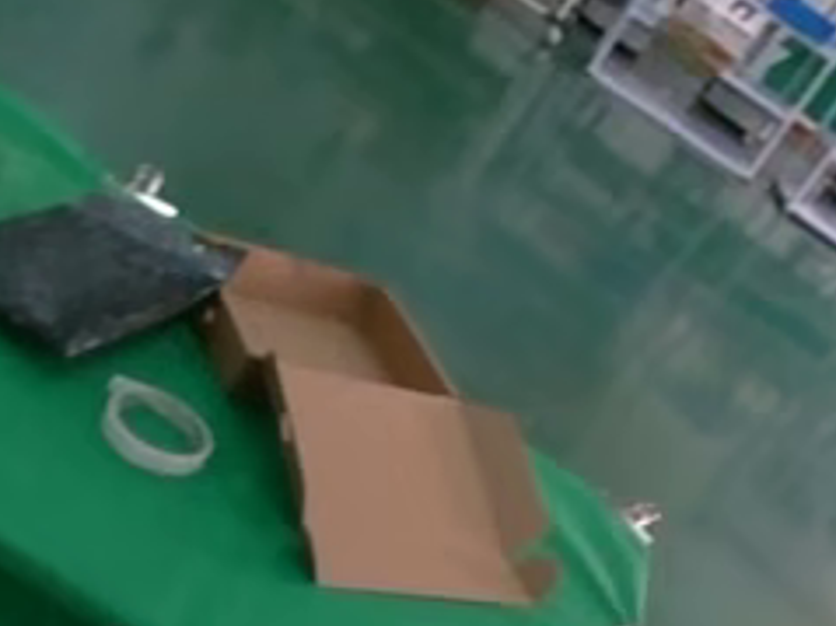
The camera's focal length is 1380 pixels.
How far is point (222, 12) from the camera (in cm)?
431.5
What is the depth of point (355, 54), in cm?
474.9
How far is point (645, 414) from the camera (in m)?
3.743
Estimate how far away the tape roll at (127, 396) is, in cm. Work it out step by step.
Actual size ~ 9.1 cm
Edges: (105, 407), (209, 458)
Apparent size = sqrt((209 - 105)**2 + (458 - 407)**2) = 116 px
Distance = focal length * actual size / apparent size = 1380 * 9.1 / 116 = 108.3 cm
